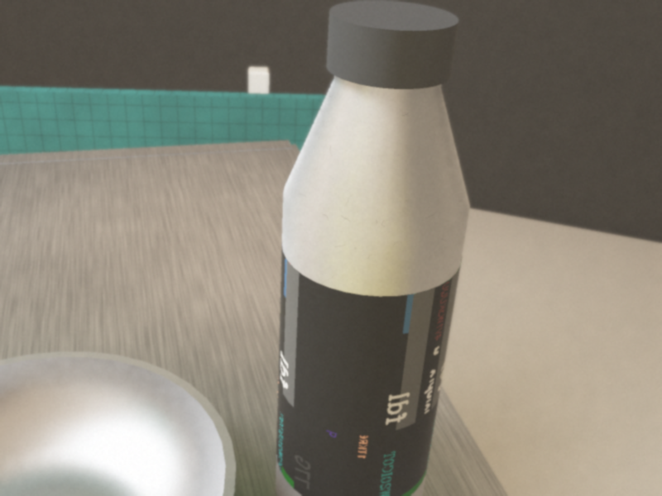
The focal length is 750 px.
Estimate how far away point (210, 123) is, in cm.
105.9
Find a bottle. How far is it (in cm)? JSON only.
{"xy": [370, 259], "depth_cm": 17.9}
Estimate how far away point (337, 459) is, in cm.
21.3
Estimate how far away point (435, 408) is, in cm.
22.2
